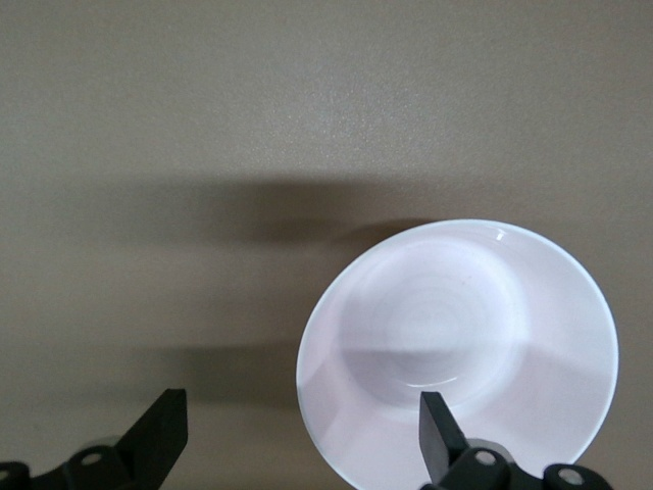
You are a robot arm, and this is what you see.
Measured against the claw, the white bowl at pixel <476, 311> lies right.
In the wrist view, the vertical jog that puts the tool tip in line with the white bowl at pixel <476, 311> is 3.2 cm up.
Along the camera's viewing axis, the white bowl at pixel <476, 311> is 18.2 cm out.
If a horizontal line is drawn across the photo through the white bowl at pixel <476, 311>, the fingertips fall below it.
